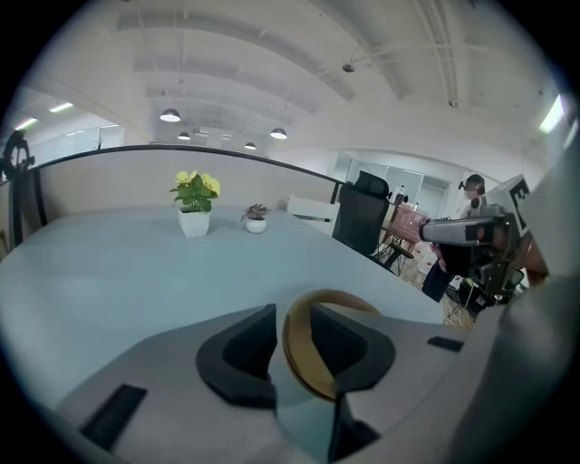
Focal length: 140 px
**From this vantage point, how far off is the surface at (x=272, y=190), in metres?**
0.727

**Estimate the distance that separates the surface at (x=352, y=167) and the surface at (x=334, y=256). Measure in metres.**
5.003

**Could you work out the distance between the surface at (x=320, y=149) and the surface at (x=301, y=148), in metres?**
0.806

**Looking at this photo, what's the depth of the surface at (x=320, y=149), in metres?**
3.754

